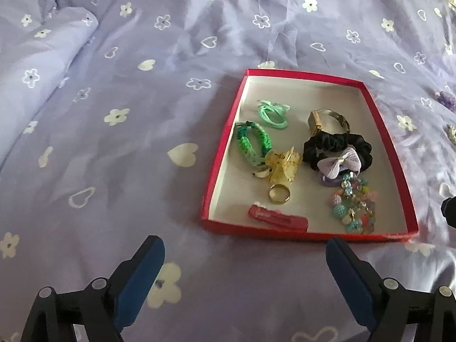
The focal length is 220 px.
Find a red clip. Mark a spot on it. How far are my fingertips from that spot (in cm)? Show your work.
Where the fingertips would meet: at (244, 236), depth ≈ 13.1 cm
Red clip: at (258, 212), depth ≈ 20.4 cm
Forward = object depth - fingertip depth = 20.4 - 13.1 = 7.3 cm
Right of the fingertips ≈ 1.3 cm
Down from the fingertips ≈ -0.4 cm
Total distance = sqrt(forward^2 + right^2 + down^2) = sqrt(7.3^2 + 1.3^2 + (-0.4)^2) = 7.4 cm
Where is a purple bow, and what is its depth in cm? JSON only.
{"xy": [330, 165], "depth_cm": 21.6}
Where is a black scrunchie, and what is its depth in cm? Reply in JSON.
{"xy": [323, 141], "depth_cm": 23.6}
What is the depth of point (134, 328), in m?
0.131
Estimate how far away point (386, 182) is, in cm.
22.3
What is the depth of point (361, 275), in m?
0.072
